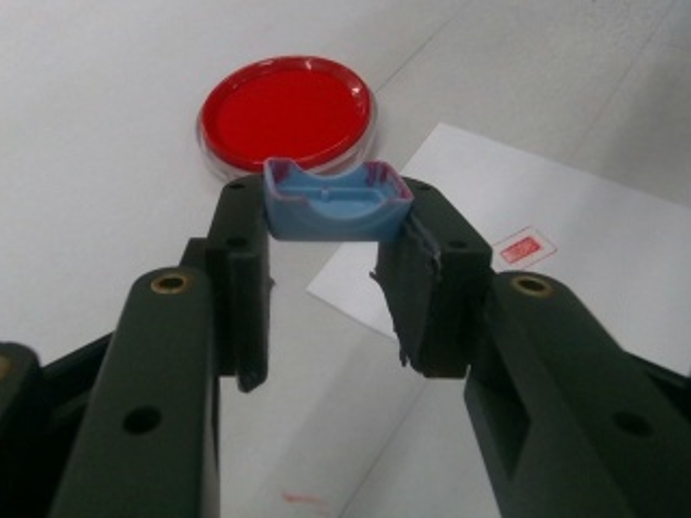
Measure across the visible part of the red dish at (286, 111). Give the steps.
Real size ~ 7.8 cm
Edge pixels: (196, 121), (375, 110)
Size in pixels = sqrt((375 - 196)**2 + (121 - 110)**2) = 179 px
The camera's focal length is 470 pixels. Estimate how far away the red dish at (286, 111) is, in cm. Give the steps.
Depth = focal length * real size / size in pixels = 470 * 7.8 / 179 = 20.5 cm
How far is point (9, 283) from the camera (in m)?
0.185
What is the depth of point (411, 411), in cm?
14.1
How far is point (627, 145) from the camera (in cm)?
19.2
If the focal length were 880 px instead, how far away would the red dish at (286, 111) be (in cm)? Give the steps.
Depth = focal length * real size / size in pixels = 880 * 7.8 / 179 = 38.3 cm
